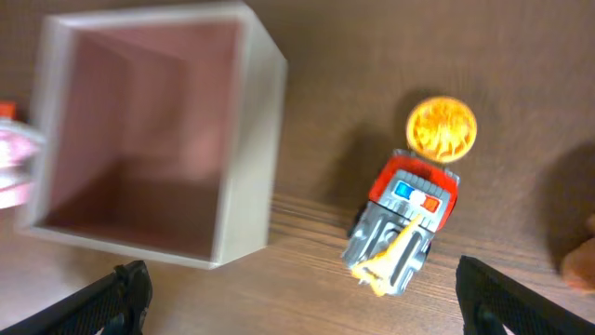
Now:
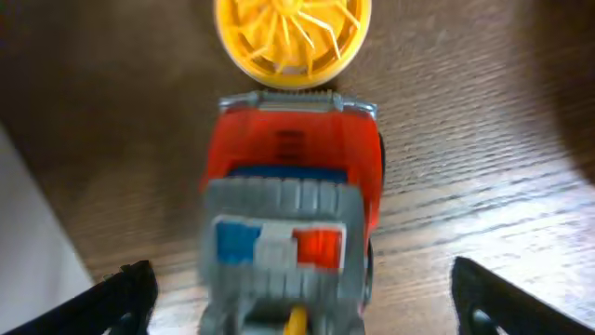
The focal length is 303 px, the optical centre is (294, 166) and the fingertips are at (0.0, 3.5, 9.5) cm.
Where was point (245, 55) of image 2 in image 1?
[414, 138]
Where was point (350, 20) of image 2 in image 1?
[463, 143]
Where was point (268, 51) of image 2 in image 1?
[424, 140]
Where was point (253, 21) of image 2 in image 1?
[424, 127]
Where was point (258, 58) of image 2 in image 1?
[418, 141]
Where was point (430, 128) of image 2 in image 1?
[480, 207]
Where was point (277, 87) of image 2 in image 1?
[422, 155]
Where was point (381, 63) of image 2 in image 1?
[468, 168]
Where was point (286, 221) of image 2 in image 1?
[423, 191]
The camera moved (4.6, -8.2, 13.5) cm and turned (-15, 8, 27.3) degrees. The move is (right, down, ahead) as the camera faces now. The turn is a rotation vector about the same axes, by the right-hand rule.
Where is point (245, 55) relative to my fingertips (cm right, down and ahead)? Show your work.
Same point in image 1: (414, 138)
Lens distortion: small
With the camera's turn undone = (414, 138) rotated by (15, -8, -27.3) degrees = (330, 14)
Shift in x = 330 − 245 = 85 px
Pixels from centre = 330 − 294 = 36 px
Depth = (focal length × move right − pixels from centre × move ahead) ÷ shift = (303 × 4.6 − 36 × 13.5) ÷ 85 = (1393.8 − 486) ÷ 85 = 907.8 ÷ 85 = 10.7 cm
Right of the camera = (x − centre x) × depth ÷ focal length = (245 − 294) × 10.7 ÷ 303 = -1.7 cm
Down from the camera = (y − centre y) × depth ÷ focal length = (55 − 166) × 10.7 ÷ 303 = -3.9 cm
Offset = (right, down, depth) − fingertips = (-1.7, -3.9, 10.7) − (0.0, 3.5, 9.5) = (-1.7, -7.4, 1.2) cm
Between the fingers? no
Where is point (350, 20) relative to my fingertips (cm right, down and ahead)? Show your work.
Same point in image 1: (463, 143)
Lens distortion: small
With the camera's turn undone = (463, 143) rotated by (15, -8, -27.3) degrees = (376, -3)
Shift in x = 376 − 350 = 26 px
Pixels from centre = 376 − 294 = 82 px
Depth = (focal length × move right − pixels from centre × move ahead) ÷ shift = (303 × 4.6 − 82 × 13.5) ÷ 26 = (1393.8 − 1107) ÷ 26 = 286.8 ÷ 26 = 11.0 cm
Right of the camera = (x − centre x) × depth ÷ focal length = (350 − 294) × 11.0 ÷ 303 = 2.0 cm
Down from the camera = (y − centre y) × depth ÷ focal length = (20 − 166) × 11.0 ÷ 303 = -5.3 cm
Offset = (right, down, depth) − fingertips = (2.0, -5.3, 11.0) − (0.0, 3.5, 9.5) = (2.0, -8.8, 1.5) cm
Between the fingers? no
